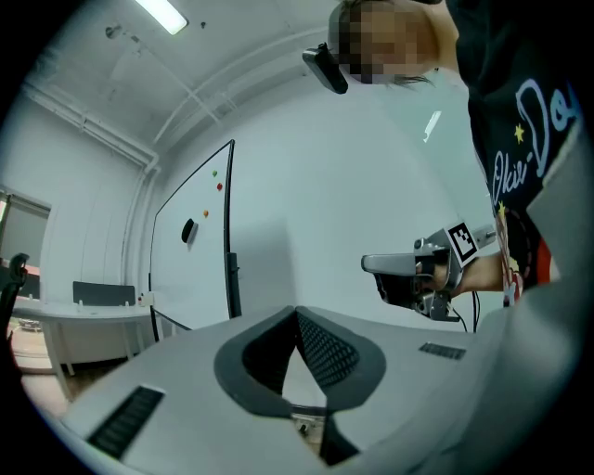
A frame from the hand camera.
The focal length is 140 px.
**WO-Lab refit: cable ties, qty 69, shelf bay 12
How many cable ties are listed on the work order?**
69 cable ties

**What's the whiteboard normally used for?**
It's for writing or drawing with dry-erase markers that can be wiped off.

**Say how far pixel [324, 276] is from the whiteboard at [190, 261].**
0.691 m

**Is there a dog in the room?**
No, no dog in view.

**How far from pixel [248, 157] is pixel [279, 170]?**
0.437 m

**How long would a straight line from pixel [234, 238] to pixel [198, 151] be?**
1.664 m

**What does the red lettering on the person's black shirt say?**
The lettering on the shirt is white or pale, not red, and only part of it is readable, something like "Okie-Do".

